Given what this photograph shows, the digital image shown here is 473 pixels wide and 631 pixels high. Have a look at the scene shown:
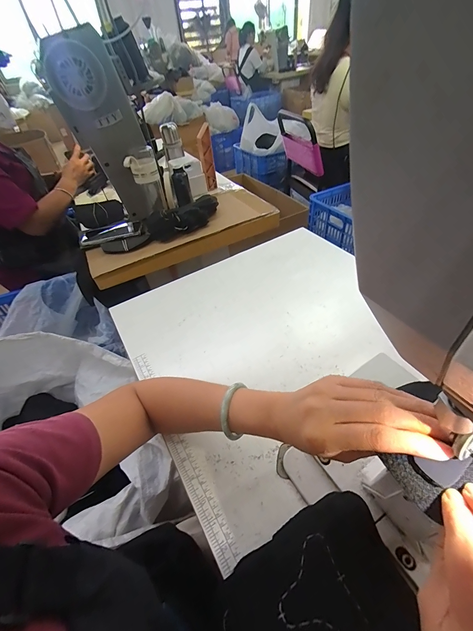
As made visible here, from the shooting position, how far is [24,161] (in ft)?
3.023

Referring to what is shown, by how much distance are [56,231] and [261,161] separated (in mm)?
1268

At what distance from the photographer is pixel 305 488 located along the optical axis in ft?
1.108

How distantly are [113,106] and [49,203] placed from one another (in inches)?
19.09

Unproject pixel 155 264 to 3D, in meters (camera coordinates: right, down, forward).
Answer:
(-0.211, -0.132, 0.723)

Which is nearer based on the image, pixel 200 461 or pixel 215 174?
pixel 200 461

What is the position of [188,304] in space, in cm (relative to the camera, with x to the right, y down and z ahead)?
(-9.7, -2.2, 56.7)

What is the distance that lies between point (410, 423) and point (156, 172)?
0.729 metres

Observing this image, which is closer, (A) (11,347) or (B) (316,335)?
(B) (316,335)

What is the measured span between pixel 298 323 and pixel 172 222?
43.2cm

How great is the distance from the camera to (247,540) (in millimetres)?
309

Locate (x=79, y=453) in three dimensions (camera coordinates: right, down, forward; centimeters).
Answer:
(-14.3, 12.5, 25.4)

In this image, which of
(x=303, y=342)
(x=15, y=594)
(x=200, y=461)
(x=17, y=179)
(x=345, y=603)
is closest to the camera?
(x=15, y=594)

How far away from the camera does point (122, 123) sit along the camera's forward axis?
0.638m

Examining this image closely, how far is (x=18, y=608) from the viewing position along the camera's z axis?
15.4 centimetres

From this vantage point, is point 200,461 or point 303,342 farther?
point 303,342

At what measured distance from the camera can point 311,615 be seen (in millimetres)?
230

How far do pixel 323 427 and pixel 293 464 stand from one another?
0.621 ft

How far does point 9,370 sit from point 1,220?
50.4 cm

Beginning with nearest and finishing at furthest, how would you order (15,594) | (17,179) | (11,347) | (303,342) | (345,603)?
1. (15,594)
2. (345,603)
3. (303,342)
4. (11,347)
5. (17,179)

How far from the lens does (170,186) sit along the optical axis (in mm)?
810

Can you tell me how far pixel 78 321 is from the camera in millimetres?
1025

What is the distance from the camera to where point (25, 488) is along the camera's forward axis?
0.646ft
